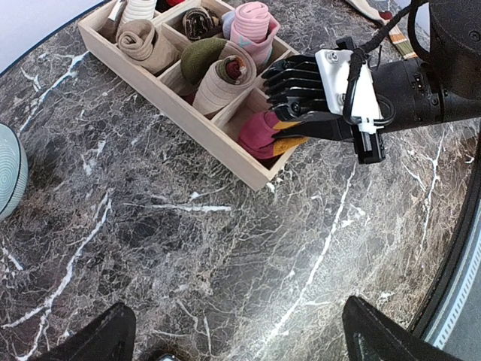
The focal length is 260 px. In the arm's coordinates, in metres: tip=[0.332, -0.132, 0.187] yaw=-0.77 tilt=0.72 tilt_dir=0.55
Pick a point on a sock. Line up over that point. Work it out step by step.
Sock: at (144, 44)
Spot straight below the gripper: (204, 277)
Error right in the image ≈ -0.071 m
Error up in the image ≈ 0.217 m
Image right, in the arm's axes = (cos(yaw), sin(yaw)) = (cos(-0.77), sin(-0.77)) = (0.718, -0.696)
Image up, in the arm's axes = (-sin(yaw), cos(yaw)) = (0.696, 0.718)
Move = error right × image right + error up × image up = -0.071 × (0.718, -0.696) + 0.217 × (0.696, 0.718) = (0.100, 0.205) m
Goal = tip + move = (0.332, -0.132) + (0.100, 0.205) = (0.432, 0.073) m
Distance to move = √(0.100² + 0.205²) = 0.228 m
Lined up before the move (within 0.02 m)? 0.228 ≥ 0.02, so no
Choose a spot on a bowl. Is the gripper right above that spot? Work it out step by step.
Bowl: at (13, 165)
Spot straight below the gripper: (204, 277)
Error right in the image ≈ -0.202 m
Error up in the image ≈ 0.099 m
Image right, in the arm's axes = (cos(yaw), sin(yaw)) = (cos(-0.77), sin(-0.77)) = (0.718, -0.696)
Image up, in the arm's axes = (-sin(yaw), cos(yaw)) = (0.696, 0.718)
Move = error right × image right + error up × image up = -0.202 × (0.718, -0.696) + 0.099 × (0.696, 0.718) = (-0.076, 0.212) m
Goal = tip + move = (0.332, -0.132) + (-0.076, 0.212) = (0.256, 0.080) m
Distance to move = √((-0.076)² + 0.212²) = 0.225 m
Lined up (within 0.02 m)? 0.225 ≥ 0.02, so no
